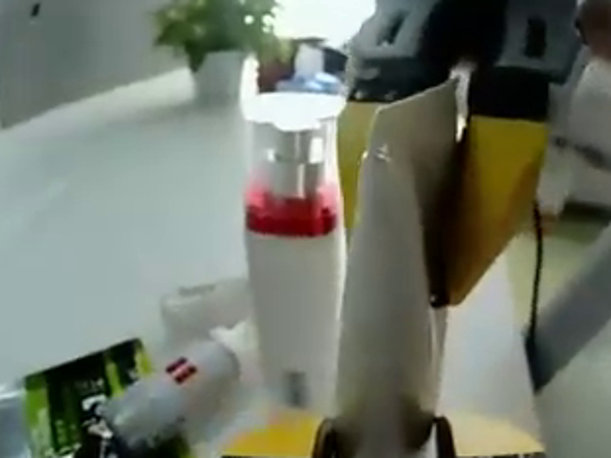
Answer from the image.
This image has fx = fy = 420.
Query: camera to the sachets at pixel (63, 455) distance pls
A rough figure will do.
Result: ~18cm
Query: Estimate the distance from the camera to the point at (28, 289). A rough figure will do.
Result: ~32cm
Query: From the camera, how far is the point at (604, 95)? A rough figure will do.
Result: ~174cm
Query: Give me the range from the camera to the point at (185, 331). A rough figure will do.
Result: ~27cm
Query: How far does the camera sit from the point at (26, 284)? A rough figure will do.
Result: ~32cm
Query: If you measured from the camera, would the point at (315, 132) or the point at (114, 146) be closer?
Result: the point at (315, 132)
Query: What distance is the point at (311, 394) from the camera at? A rough figure will do.
Result: ~20cm
